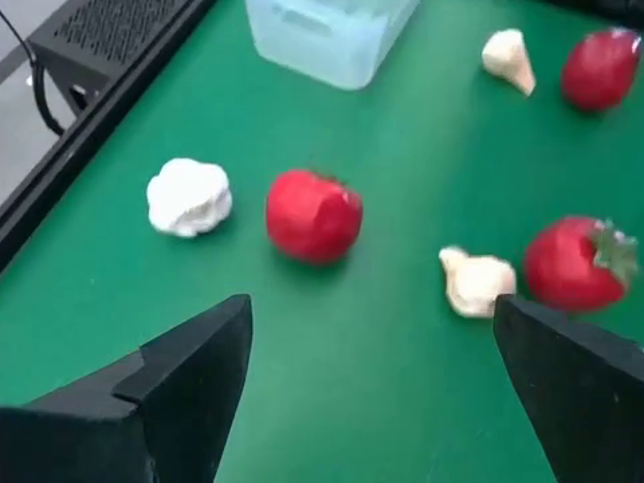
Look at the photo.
In a horizontally flipped copy of this photo, which side would the small white garlic bulb at x=482, y=275 be on compared with the glossy round red fruit at x=601, y=66, left or right?
A. left
B. right
Answer:
B.
Scanning upward from the bottom edge of the image, which of the glossy round red fruit at x=601, y=66 or the small white garlic bulb at x=482, y=275 do you hit last?
A. the glossy round red fruit
B. the small white garlic bulb
Answer:
A.
To blur out the glossy round red fruit at x=601, y=66 for privacy, which half of the image can stay sharp, right or left?
A. left
B. right
Answer:
A.
